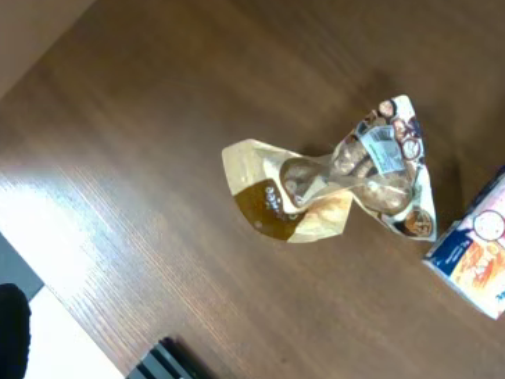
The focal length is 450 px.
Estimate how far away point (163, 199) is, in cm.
50.4
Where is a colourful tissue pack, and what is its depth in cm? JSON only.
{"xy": [487, 254], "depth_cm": 39.3}
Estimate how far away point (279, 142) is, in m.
0.50
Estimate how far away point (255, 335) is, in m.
0.46
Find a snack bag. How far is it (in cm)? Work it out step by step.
Location: (293, 190)
Edges: (246, 217), (425, 165)
Size in the image = sqrt((425 - 246)^2 + (217 - 165)^2) = 186 px
Physical size ≈ 17.9 cm
Distance from the camera = focal length * physical size / size in the image = 450 * 17.9 / 186 = 43.3 cm
